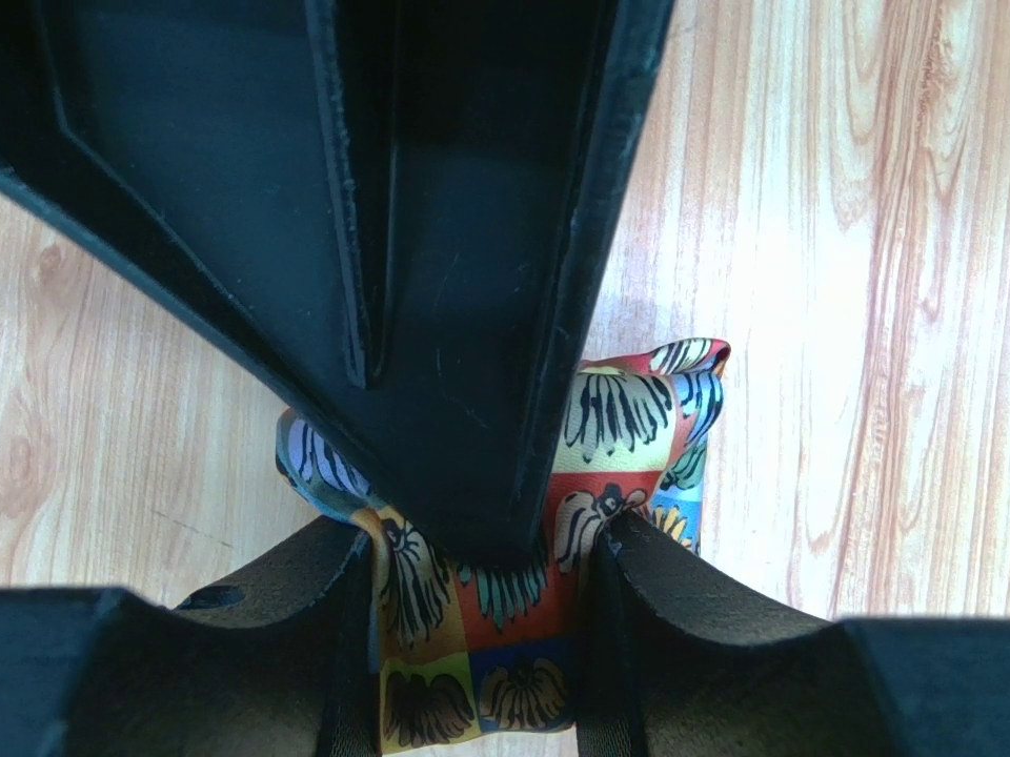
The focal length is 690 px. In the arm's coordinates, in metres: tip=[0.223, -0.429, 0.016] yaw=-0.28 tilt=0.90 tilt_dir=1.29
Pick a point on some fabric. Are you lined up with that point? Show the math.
Fabric: pixel (473, 632)
Spot straight below the gripper: (486, 472)
Error right in the picture ~ -0.002 m
Error up in the picture ~ -0.016 m
Picture right, in the arm's axes = (cos(yaw), sin(yaw)) = (cos(-0.28), sin(-0.28)) = (0.961, -0.276)
Picture up, in the arm's axes = (-sin(yaw), cos(yaw)) = (0.276, 0.961)
Move = error right * picture right + error up * picture up = -0.002 * (0.961, -0.276) + (-0.016) * (0.276, 0.961) = (-0.006, -0.015) m
New position = tip + move = (0.223, -0.429) + (-0.006, -0.015) = (0.217, -0.444) m
Distance to move = sqrt((-0.006)**2 + (-0.015)**2) = 0.016 m
Lined up (within 0.02 m)? 0.016 < 0.02, so yes
